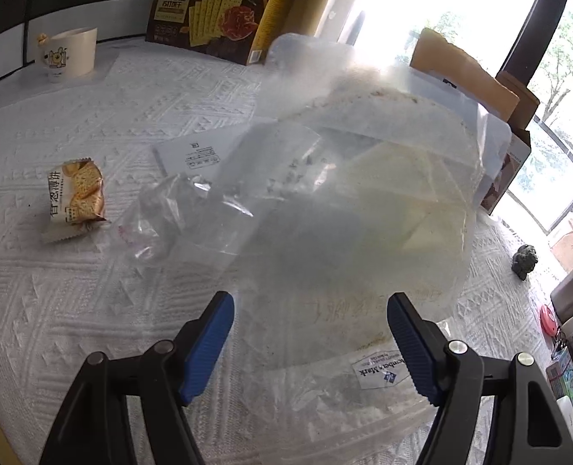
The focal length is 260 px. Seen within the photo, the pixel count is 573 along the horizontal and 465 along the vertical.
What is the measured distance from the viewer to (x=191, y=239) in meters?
0.157

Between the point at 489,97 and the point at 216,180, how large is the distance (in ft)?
0.986

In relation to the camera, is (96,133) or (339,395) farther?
(96,133)

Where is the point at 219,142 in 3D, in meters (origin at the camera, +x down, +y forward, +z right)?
(-0.087, 0.237, -0.067)

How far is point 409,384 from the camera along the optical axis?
12.5 cm

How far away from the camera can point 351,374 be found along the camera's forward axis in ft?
0.408

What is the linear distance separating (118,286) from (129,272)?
1.1 centimetres

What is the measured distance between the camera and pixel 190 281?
138mm

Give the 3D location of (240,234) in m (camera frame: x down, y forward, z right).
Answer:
(0.001, 0.169, -0.030)

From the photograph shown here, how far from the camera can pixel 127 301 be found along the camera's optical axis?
0.117 metres

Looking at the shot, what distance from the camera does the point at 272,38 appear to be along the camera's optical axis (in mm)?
459

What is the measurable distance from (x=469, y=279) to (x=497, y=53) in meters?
2.128

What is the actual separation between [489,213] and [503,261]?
88 mm

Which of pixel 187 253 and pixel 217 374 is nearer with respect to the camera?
pixel 217 374

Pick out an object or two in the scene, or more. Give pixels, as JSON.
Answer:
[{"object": "flat labelled clear bag", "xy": [372, 377]}]

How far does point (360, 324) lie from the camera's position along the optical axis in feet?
0.486

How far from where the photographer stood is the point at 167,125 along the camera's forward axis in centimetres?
23.4

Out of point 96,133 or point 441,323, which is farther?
point 96,133
